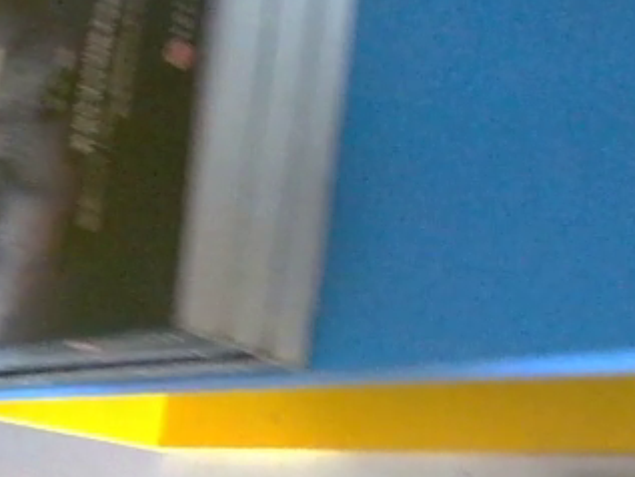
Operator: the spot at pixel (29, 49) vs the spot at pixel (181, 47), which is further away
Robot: The spot at pixel (29, 49)
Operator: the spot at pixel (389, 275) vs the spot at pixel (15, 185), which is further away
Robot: The spot at pixel (15, 185)
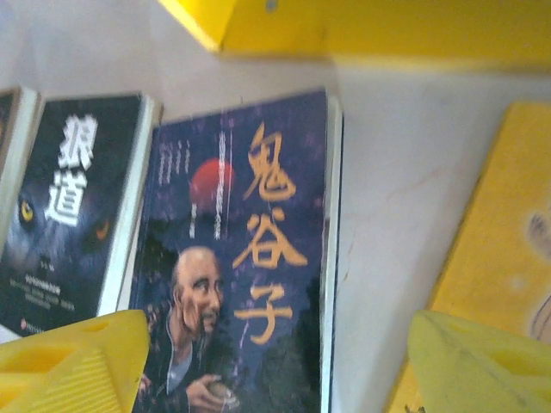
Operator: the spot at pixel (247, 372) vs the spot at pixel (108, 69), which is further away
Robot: The spot at pixel (108, 69)
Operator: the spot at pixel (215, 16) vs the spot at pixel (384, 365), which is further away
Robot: The spot at pixel (215, 16)
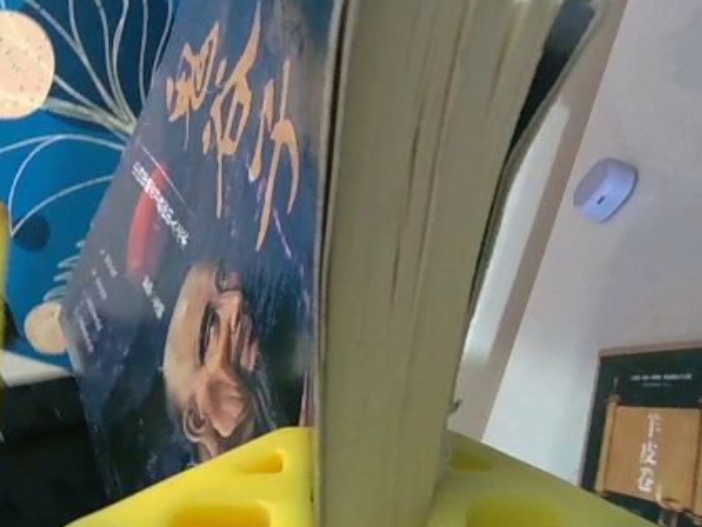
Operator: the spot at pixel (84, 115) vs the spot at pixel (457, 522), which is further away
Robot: The spot at pixel (84, 115)
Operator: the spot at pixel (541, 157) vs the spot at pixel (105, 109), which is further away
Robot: The spot at pixel (541, 157)
